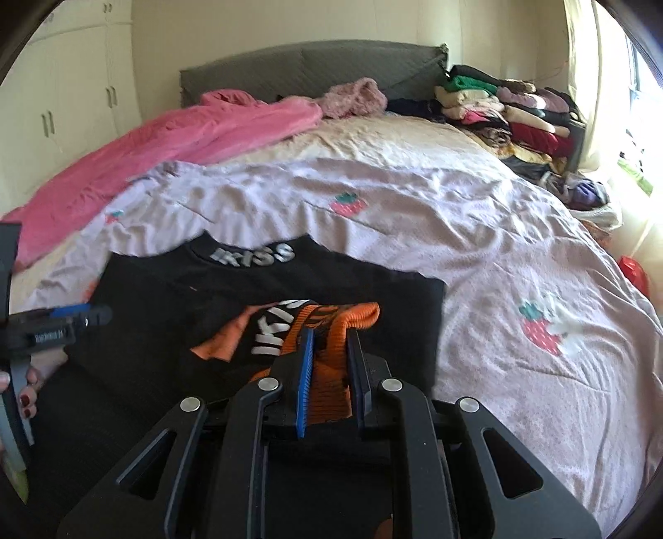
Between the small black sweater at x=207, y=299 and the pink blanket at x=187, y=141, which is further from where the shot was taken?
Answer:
pink blanket
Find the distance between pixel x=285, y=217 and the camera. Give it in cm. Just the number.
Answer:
34.8
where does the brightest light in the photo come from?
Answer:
it comes from the window on the right side.
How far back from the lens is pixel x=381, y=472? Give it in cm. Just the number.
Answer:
11.5
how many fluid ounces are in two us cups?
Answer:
16 fluid ounces
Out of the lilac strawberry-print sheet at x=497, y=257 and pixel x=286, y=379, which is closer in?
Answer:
pixel x=286, y=379
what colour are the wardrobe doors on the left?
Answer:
white
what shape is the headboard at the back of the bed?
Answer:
it's a long, low, roughly rectangular panel.
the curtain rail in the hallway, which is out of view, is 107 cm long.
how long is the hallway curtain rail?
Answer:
107 cm
